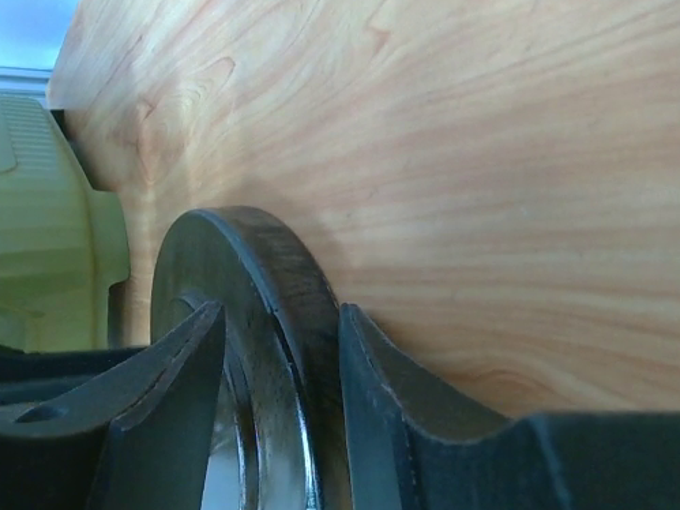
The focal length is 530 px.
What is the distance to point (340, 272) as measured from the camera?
15.7 cm

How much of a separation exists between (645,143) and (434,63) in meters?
0.050

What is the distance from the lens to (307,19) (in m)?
0.159

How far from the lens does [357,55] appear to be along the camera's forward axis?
0.463 ft

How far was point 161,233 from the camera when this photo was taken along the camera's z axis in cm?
29.8

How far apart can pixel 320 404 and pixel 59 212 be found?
285mm

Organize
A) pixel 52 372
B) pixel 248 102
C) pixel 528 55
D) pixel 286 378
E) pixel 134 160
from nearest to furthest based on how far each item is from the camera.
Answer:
pixel 528 55, pixel 286 378, pixel 248 102, pixel 52 372, pixel 134 160

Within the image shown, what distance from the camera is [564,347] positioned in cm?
10.1

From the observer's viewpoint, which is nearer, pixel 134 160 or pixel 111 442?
pixel 111 442

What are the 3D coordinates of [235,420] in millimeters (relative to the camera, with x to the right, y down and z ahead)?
(-33, 52, 163)

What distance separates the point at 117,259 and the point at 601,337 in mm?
336

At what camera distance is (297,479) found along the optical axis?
140 mm

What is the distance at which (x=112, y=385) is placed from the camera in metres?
0.087

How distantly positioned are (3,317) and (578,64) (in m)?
0.345

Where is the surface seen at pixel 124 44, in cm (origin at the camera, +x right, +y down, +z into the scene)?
(-13.8, -13.5, 32.7)

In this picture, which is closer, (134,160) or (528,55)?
(528,55)

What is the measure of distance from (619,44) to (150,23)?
26.1 centimetres

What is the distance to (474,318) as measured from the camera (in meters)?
0.118

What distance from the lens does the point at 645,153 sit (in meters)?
0.086

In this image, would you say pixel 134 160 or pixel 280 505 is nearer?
pixel 280 505

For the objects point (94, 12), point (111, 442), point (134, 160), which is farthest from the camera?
point (94, 12)

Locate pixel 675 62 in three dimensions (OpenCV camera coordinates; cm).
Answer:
(5.0, -2.9, 8.2)

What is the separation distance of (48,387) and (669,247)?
0.228 metres
